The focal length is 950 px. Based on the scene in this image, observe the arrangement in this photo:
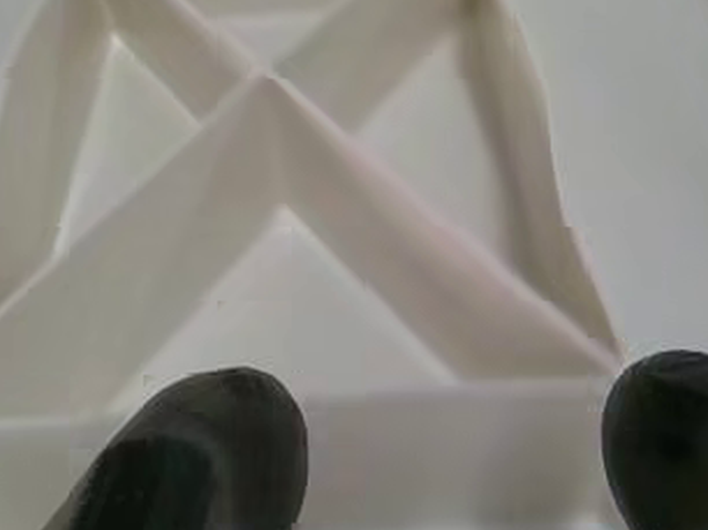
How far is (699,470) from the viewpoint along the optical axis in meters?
0.081

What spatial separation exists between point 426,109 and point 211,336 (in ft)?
0.215

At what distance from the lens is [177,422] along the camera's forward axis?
79mm

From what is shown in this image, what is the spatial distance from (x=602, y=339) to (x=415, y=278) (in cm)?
3.2

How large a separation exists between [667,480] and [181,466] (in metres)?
0.046

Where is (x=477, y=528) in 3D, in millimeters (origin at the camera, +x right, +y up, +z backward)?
(16, -34, -120)

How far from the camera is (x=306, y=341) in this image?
5.71 inches

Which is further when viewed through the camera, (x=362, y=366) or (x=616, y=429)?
(x=362, y=366)

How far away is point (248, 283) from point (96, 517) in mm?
89

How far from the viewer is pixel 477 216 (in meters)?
0.164

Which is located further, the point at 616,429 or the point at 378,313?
the point at 378,313

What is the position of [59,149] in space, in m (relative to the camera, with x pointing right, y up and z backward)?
(-0.053, 0.020, -0.171)

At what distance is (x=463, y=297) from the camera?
0.138 m

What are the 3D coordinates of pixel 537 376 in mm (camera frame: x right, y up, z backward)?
(25, -15, -126)

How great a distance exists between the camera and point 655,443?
89mm

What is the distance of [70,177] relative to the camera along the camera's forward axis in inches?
6.72

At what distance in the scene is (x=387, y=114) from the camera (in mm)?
182

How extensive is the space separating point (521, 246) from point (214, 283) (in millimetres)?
51

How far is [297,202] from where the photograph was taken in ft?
0.529

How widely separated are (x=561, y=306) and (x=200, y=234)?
5.9cm
